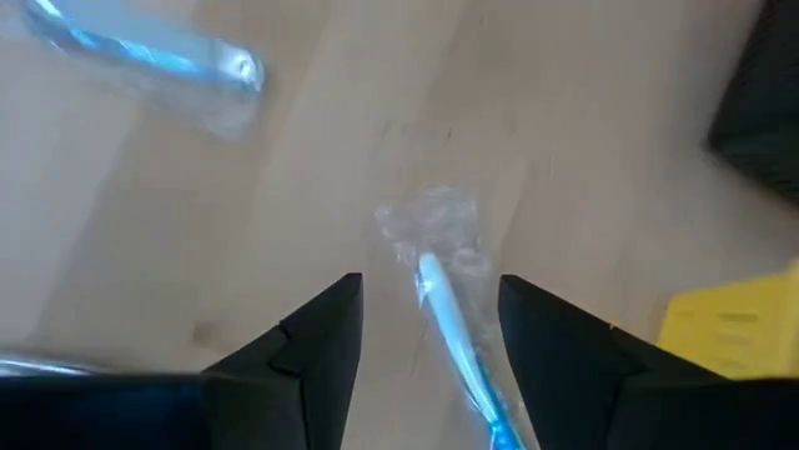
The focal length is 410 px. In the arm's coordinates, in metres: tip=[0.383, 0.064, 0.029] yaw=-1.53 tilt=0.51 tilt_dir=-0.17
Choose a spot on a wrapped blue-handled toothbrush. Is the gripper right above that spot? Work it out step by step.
Wrapped blue-handled toothbrush: at (452, 330)
Where the gripper would land: (413, 289)
Offset right in the image ≈ 0.015 m
Offset up in the image ≈ -0.015 m
Image right, in the arm's axes = (cos(yaw), sin(yaw)) = (cos(-1.53), sin(-1.53)) = (0.041, -0.999)
Image up, in the arm's axes = (-sin(yaw), cos(yaw)) = (0.999, 0.041)
Move = offset right × image right + offset up × image up = 0.015 × (0.041, -0.999) + (-0.015) × (0.999, 0.041) = (-0.014, -0.016) m
New position = tip + move = (0.383, 0.064) + (-0.014, -0.016) = (0.369, 0.048) m
Distance to move = √((-0.014)² + (-0.016)²) = 0.021 m
Lined up (within 0.02 m)? 0.021 ≥ 0.02, so no
